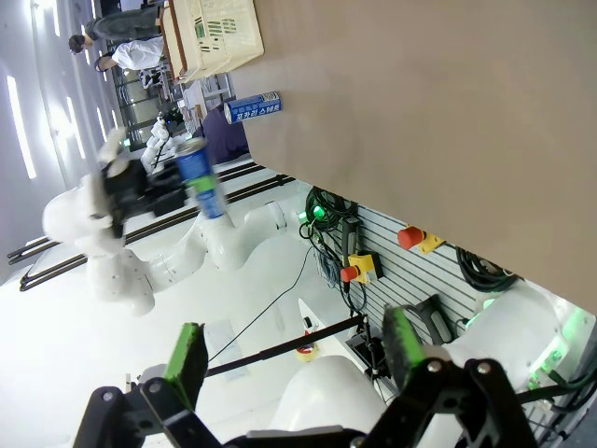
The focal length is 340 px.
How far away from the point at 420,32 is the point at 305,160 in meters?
0.464

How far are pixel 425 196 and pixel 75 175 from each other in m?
4.766

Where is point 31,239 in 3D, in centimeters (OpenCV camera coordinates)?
(-249.0, 8.0, 245.7)

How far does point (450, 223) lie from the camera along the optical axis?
0.409 metres

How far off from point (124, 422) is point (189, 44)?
2.584ft

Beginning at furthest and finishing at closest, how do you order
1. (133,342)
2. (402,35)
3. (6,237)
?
(6,237), (133,342), (402,35)

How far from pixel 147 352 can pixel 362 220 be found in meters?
1.391

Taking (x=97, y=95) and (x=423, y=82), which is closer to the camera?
(x=423, y=82)

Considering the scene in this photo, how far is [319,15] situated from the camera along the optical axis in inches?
19.40

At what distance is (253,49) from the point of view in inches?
29.20

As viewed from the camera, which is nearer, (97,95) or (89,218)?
(89,218)

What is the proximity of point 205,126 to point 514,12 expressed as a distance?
2.183 meters

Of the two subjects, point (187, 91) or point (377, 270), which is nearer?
point (377, 270)

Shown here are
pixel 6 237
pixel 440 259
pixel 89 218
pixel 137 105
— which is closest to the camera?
pixel 89 218

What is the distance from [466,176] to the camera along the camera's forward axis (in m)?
0.356

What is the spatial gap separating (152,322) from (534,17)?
187.2 cm

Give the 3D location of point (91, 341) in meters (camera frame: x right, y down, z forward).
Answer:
(-1.115, 0.599, 1.524)

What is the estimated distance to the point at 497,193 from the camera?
0.321m

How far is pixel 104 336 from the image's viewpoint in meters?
1.548

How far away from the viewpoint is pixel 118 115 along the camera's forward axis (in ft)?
22.777

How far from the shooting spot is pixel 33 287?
1.441m

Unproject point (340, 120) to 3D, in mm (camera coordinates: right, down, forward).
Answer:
(77, -194, 569)

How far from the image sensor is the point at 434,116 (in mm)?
369
